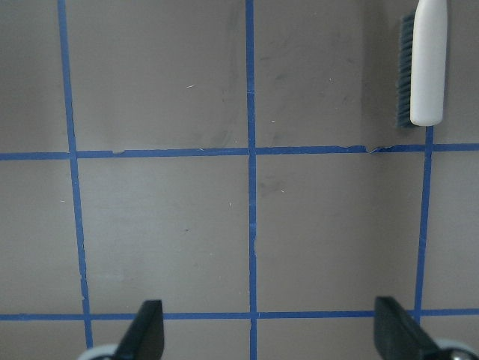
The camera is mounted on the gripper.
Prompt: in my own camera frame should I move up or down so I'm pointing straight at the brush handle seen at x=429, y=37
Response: Up.

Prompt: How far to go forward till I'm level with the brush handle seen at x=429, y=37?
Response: Approx. 10.0 inches.

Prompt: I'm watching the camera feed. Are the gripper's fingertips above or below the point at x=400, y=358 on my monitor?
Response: Above.

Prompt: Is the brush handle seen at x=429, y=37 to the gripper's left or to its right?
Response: Right.

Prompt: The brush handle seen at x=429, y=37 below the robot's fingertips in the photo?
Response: No.

